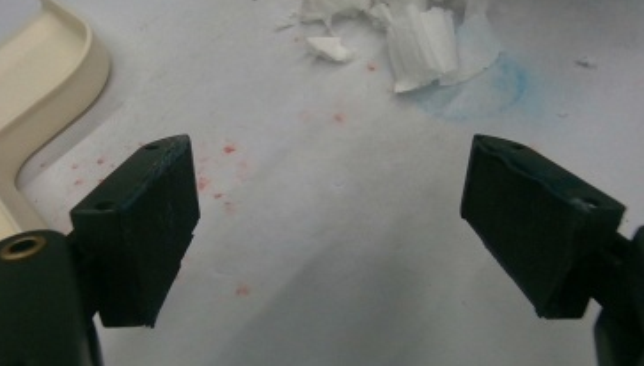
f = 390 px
Of the spot at pixel x=513, y=246 and the faint blue stain located at x=476, y=86, the shallower in depth is the spot at pixel x=513, y=246.
The camera sees the scraps located at x=396, y=16 at a depth of 175 millimeters.
The camera depth at the spot at pixel x=549, y=354 is 104 millimeters.
The depth of the spot at pixel x=169, y=39 minus the depth of the spot at pixel x=376, y=187 comes out to 62 millimeters.
